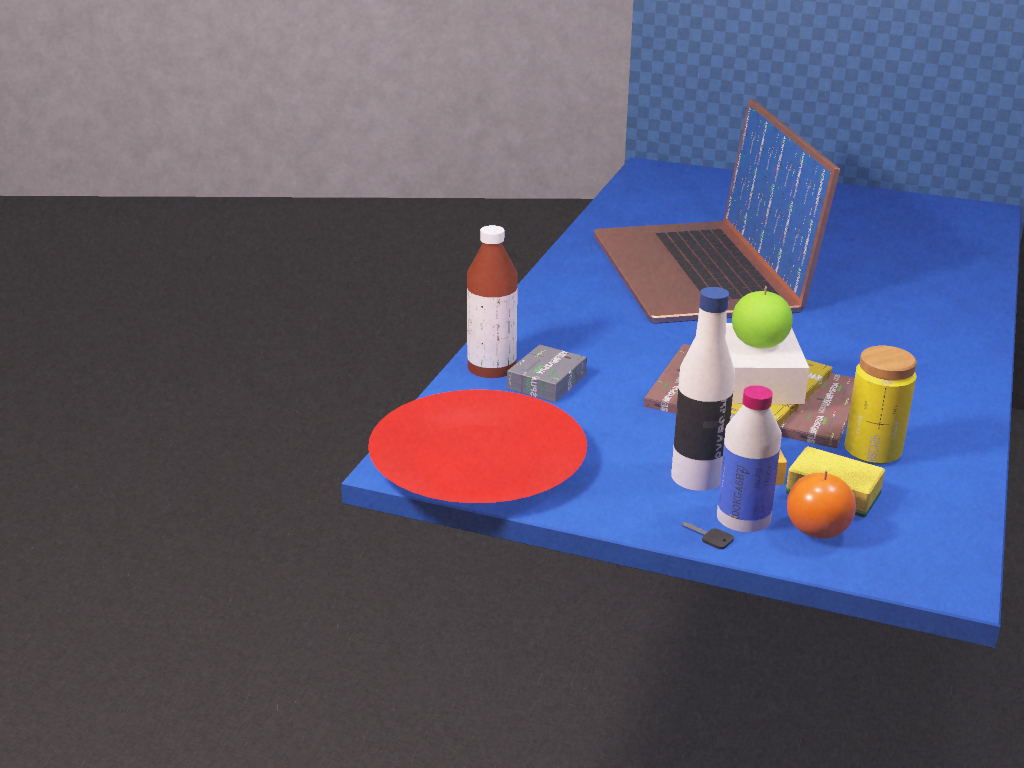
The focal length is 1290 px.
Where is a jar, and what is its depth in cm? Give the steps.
Position in the image: (880, 404)
Opposite edges: (871, 463), (890, 346)
Apparent size = √((890 - 871)² + (463 - 346)²) = 119 px
Physical size ≈ 13.8 cm
Distance from the camera = focal length × physical size / apparent size = 1290 × 13.8 / 119 = 149.6 cm
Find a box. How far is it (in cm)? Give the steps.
Position in the image: (546, 373)
Opposite edges: (515, 364), (578, 381)
Apparent size = √((578 - 515)² + (381 - 364)²) = 65 px
Physical size ≈ 8.3 cm
Distance from the camera = focal length × physical size / apparent size = 1290 × 8.3 / 65 = 164.7 cm
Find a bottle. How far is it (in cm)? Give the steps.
Position in the image: (704, 398)
Opposite edges: (679, 386), (732, 391)
Apparent size = √((732 - 679)² + (391 - 386)²) = 53 px
Physical size ≈ 5.7 cm
Distance from the camera = focal length × physical size / apparent size = 1290 × 5.7 / 53 = 138.7 cm
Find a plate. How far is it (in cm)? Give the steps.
Position in the image: (477, 446)
Opposite edges: (369, 446), (586, 446)
Apparent size = 586 - 369 = 217 px
Physical size ≈ 25.1 cm
Distance from the camera = focal length × physical size / apparent size = 1290 × 25.1 / 217 = 149.2 cm
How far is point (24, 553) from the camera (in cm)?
259.9
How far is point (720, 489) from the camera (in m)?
1.391
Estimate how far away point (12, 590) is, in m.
2.494
